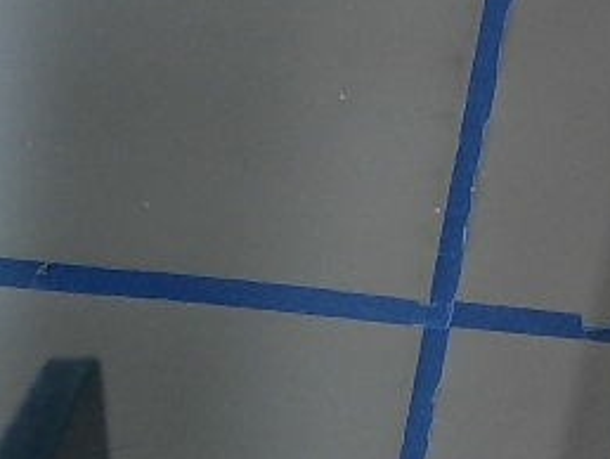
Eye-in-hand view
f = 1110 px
Question: camera to pixel column 355, row 367 distance pls
A. 57.0 centimetres B. 39.5 centimetres
Answer: B. 39.5 centimetres

Question: Please report the distance between the lens and pixel column 204, row 133.
A. 295.0 centimetres B. 147.2 centimetres C. 73.4 centimetres D. 36.6 centimetres
Answer: D. 36.6 centimetres

Question: From where this photo was taken, how far away is pixel column 573, row 242?
A. 39.2 centimetres B. 58.4 centimetres
Answer: A. 39.2 centimetres

Question: For the log: distance between pixel column 355, row 367 and pixel column 573, row 242?
A. 5.9 centimetres B. 13.4 centimetres C. 8.9 centimetres
Answer: C. 8.9 centimetres

